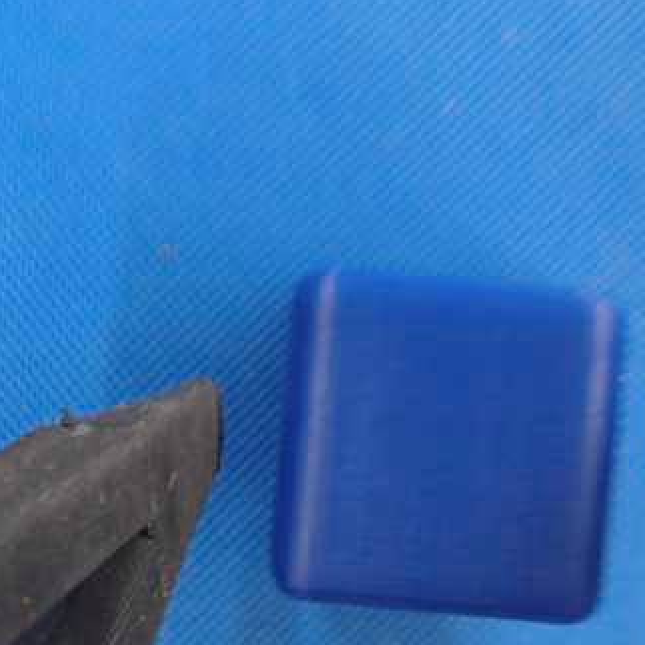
width of the blue block?
=> About 3.7 cm.
How far does the camera sit from the blue block?
=> About 14.6 cm.
